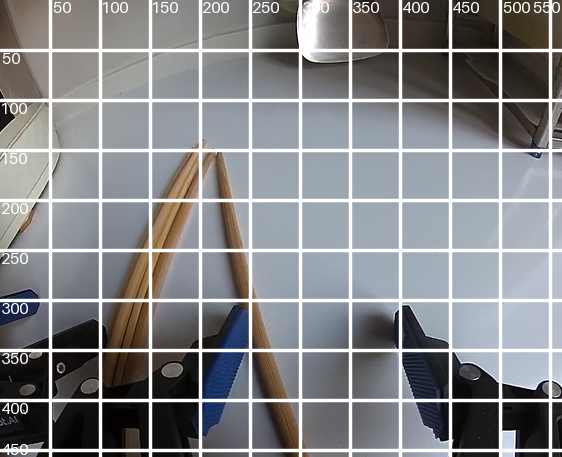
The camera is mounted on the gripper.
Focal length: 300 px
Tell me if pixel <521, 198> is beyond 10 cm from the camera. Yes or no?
yes
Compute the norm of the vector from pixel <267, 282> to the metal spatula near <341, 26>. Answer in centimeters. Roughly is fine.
26 cm
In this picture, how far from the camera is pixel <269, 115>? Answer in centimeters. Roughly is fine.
23 cm
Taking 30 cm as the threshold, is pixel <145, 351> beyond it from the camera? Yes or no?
no
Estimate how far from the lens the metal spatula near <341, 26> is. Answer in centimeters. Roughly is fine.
24 cm
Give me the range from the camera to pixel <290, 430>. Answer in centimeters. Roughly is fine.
10 cm
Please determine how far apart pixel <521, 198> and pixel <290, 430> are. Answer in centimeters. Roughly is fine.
18 cm
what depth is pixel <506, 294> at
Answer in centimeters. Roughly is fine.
11 cm
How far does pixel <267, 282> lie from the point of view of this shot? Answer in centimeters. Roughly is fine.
14 cm
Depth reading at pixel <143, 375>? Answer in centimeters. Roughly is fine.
12 cm
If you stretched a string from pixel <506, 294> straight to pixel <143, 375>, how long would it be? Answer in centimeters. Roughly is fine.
18 cm
